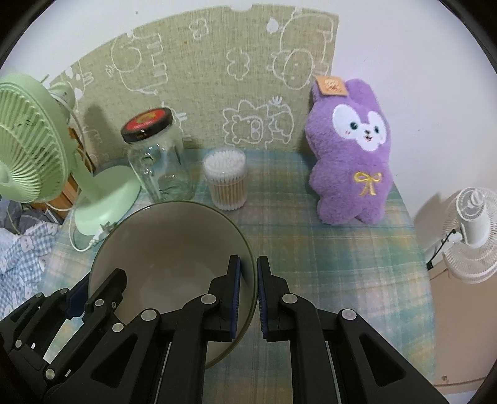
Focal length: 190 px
Could you tell me the width of the cotton swab box near [225, 164]?
=> 4.8 cm
Estimate the camera's range to the purple plush toy near [347, 131].
=> 20.0 cm
Let me know the length of the cotton swab box near [225, 164].
=> 8.9 cm
